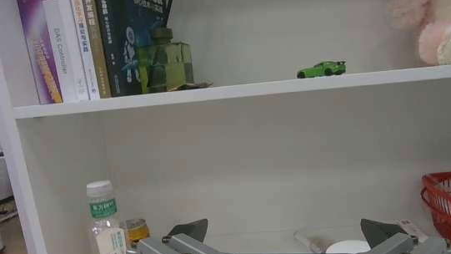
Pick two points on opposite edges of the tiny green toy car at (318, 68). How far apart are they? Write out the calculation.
Actual size ≈ 7.6 cm
Edges: (299, 71), (345, 66)
Size in the image = √((345 - 299)² + (71 - 66)²) = 46 px
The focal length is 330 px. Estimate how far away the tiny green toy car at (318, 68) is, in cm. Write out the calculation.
Distance = focal length × actual size / size in the image = 330 × 7.6 / 46 = 54.5 cm
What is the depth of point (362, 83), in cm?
48.1
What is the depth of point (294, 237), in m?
0.736
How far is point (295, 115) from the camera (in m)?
0.734
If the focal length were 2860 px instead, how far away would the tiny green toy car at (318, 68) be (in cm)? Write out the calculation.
Distance = focal length × actual size / size in the image = 2860 × 7.6 / 46 = 472.5 cm
